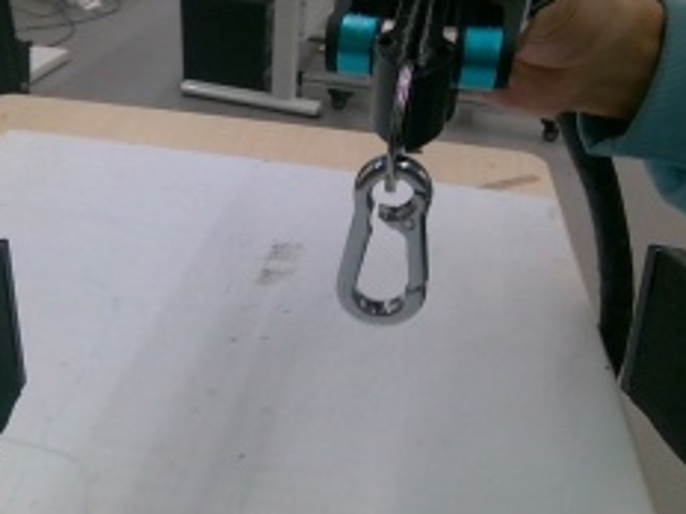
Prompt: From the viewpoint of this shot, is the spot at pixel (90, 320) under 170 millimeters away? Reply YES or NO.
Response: NO

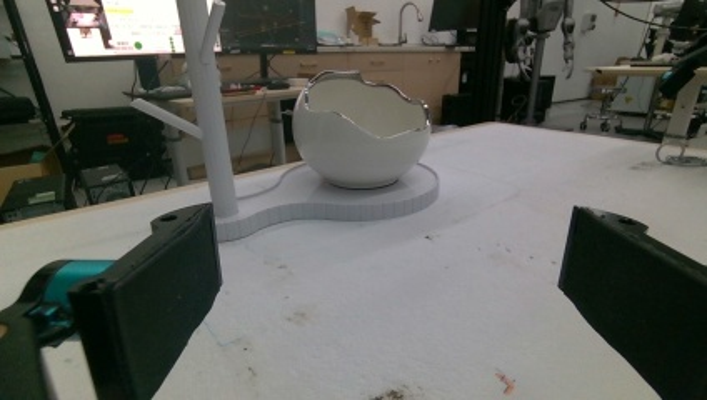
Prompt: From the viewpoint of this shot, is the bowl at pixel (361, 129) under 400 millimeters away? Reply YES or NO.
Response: YES

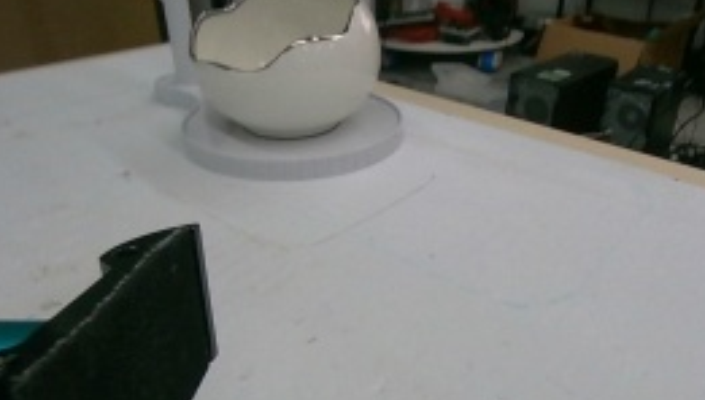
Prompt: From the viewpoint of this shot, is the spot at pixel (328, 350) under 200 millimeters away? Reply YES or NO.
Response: NO

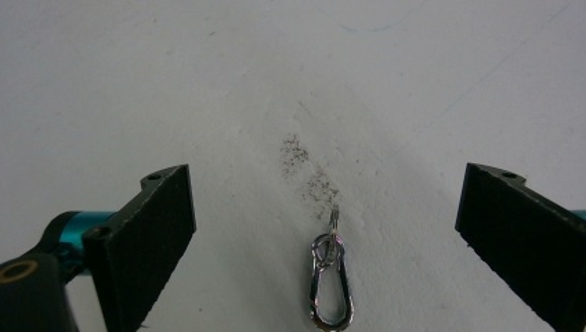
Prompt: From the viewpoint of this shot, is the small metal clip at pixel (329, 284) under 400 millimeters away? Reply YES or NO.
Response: YES

